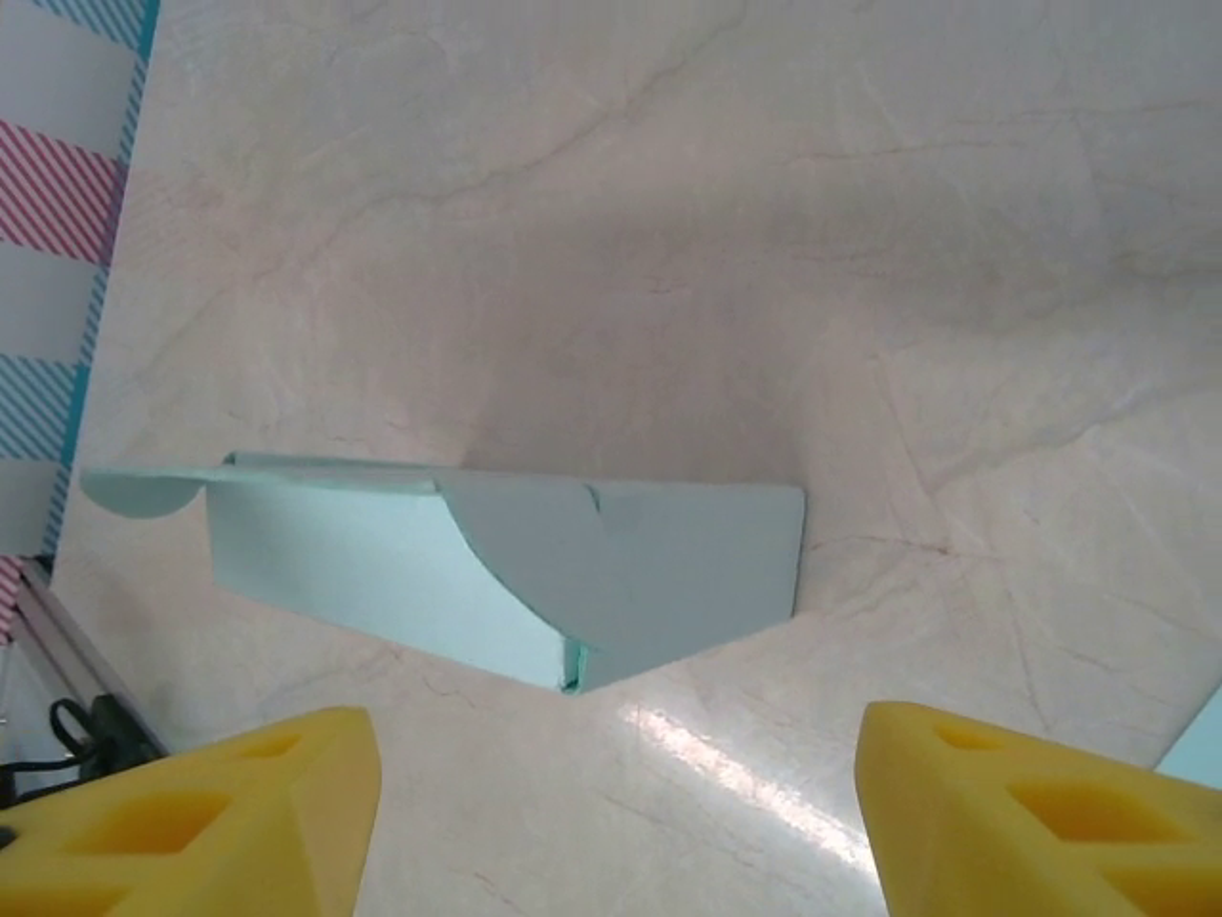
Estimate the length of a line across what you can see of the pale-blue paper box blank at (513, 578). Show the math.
Real size: about 17.7 cm
Edge pixels: (213, 560), (793, 595)
Size in pixels = sqrt((793 - 213)^2 + (595 - 560)^2) = 581 px
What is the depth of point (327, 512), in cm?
18.3
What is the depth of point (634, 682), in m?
0.260
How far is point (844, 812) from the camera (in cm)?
21.3
